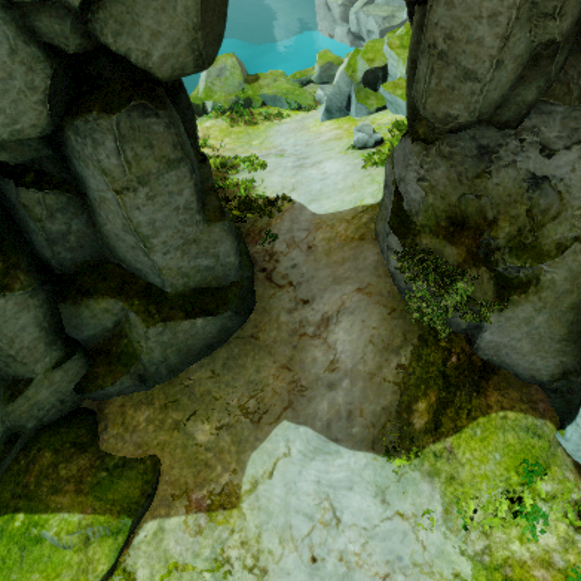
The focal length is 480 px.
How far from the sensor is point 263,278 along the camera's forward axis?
14.5m

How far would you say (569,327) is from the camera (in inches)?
367

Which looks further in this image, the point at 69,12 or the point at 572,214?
the point at 572,214

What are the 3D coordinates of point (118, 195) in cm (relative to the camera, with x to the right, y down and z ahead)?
(-366, -209, 1017)

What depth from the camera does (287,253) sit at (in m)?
14.7

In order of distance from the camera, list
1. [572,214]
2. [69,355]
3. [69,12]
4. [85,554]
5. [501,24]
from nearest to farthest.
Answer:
[501,24]
[69,12]
[572,214]
[85,554]
[69,355]

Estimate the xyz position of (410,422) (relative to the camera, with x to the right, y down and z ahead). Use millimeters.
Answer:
(2809, 2952, 11409)

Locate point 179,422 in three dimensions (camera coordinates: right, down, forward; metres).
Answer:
(-2.69, 3.12, 12.44)

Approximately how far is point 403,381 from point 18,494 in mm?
8849

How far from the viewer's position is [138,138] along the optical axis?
9.72 m

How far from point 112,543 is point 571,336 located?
1028 centimetres

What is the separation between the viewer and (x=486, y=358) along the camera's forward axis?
10502 millimetres

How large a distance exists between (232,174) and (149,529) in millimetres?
12389

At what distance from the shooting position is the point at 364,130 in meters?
17.3

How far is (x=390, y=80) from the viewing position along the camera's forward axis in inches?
825

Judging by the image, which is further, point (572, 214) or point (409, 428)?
point (409, 428)

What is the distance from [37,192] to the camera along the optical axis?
1045cm

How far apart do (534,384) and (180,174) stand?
29.5 ft

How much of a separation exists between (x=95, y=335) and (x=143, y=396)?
1962mm

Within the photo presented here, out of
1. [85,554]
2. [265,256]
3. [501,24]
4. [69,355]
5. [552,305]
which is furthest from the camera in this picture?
[265,256]

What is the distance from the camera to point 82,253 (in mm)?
11880

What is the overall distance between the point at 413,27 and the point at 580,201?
4491mm

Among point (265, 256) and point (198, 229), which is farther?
point (265, 256)
